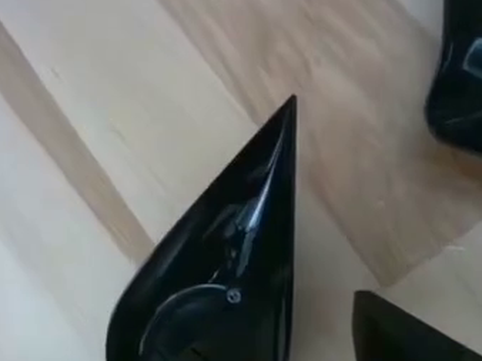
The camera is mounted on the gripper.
**With respect to the gripper, is the black teardrop plate @ <216, 274> located on the left or on the right?**
Left!

